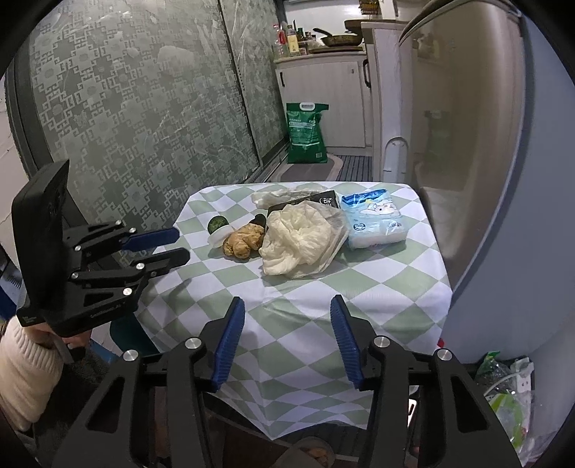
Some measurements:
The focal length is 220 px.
In camera coordinates, the point at <305, 75> has a depth of 1080 millimeters.
In camera coordinates, the point at <262, 271> has a depth of 192 millimeters.
In camera coordinates, the point at <314, 102> has a depth of 1201 millimeters.
In camera coordinates, the point at <257, 106> has a depth of 1103 millimeters.
In camera coordinates, the point at <356, 308> has a depth of 148 millimeters.
In camera coordinates, the point at <286, 102> has a depth of 1249 millimeters.
The camera is separated from the point at <120, 208> by 475 millimeters.
